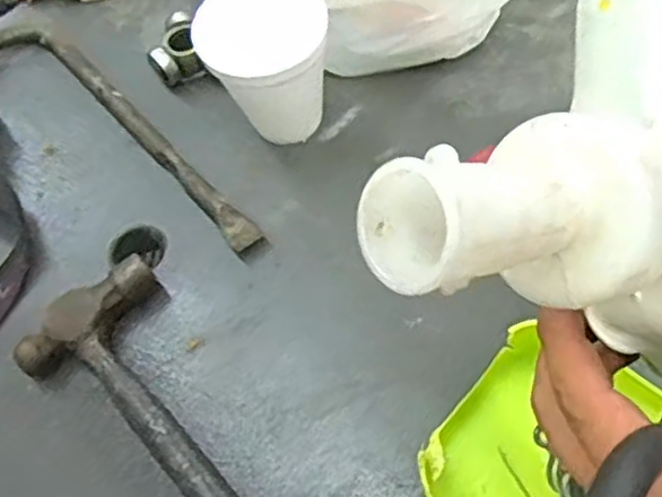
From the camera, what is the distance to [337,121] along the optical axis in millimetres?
526

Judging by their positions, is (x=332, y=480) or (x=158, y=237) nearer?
(x=332, y=480)

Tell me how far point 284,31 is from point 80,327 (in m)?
0.21

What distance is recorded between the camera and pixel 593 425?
24.4cm

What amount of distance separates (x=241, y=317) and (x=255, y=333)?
14 mm

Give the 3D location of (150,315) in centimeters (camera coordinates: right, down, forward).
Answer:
(-11.0, 4.1, 47.7)

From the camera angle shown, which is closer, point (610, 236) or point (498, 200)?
point (498, 200)

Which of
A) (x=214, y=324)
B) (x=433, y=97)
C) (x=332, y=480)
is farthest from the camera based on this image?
(x=433, y=97)

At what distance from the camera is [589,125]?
0.713ft

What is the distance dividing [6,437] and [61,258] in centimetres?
11.3

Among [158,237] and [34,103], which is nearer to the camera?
[158,237]

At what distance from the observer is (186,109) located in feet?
1.78

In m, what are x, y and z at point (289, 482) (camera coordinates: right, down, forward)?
(-0.022, 0.127, 0.419)

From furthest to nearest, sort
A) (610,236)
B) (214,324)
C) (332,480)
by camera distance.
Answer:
1. (214,324)
2. (332,480)
3. (610,236)

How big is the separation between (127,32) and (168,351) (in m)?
0.27

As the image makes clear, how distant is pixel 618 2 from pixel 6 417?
0.40 metres

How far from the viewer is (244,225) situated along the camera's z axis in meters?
0.48

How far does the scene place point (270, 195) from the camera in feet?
1.64

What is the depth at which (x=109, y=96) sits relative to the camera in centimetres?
54.7

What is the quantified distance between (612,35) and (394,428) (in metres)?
0.26

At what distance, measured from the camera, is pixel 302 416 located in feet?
1.43

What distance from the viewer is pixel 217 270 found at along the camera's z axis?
0.48 meters

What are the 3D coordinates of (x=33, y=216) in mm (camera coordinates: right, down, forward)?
(-197, -22, 521)
